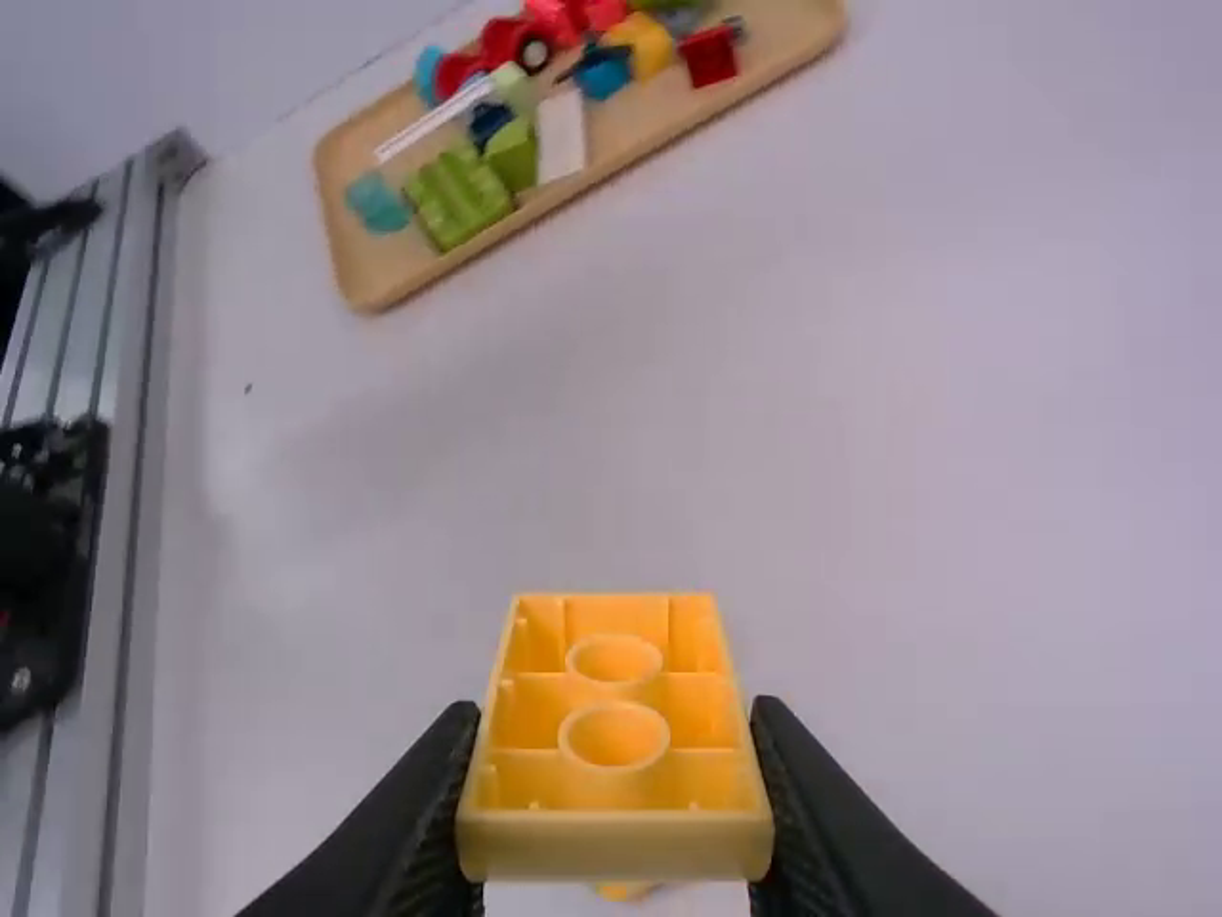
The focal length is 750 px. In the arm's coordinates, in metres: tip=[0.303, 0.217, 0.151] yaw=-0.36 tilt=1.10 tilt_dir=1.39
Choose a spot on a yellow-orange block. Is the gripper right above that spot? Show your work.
Yellow-orange block: pixel (613, 772)
Spot straight below the gripper: (618, 742)
Offset right in the picture ≈ 0.004 m
Offset up in the picture ≈ -0.007 m
Picture right, in the arm's axes = (cos(yaw), sin(yaw)) = (cos(-0.36), sin(-0.36)) = (0.936, -0.352)
Picture up, in the arm's axes = (-sin(yaw), cos(yaw)) = (0.352, 0.936)
Move = offset right × picture right + offset up × picture up = 0.004 × (0.936, -0.352) + (-0.007) × (0.352, 0.936) = (0.001, -0.008) m
Goal = tip + move = (0.303, 0.217) + (0.001, -0.008) = (0.304, 0.209) m
Length of the move = √(0.001² + (-0.008)²) = 0.008 m
Lined up (within 0.02 m)? 0.008 < 0.02, so yes
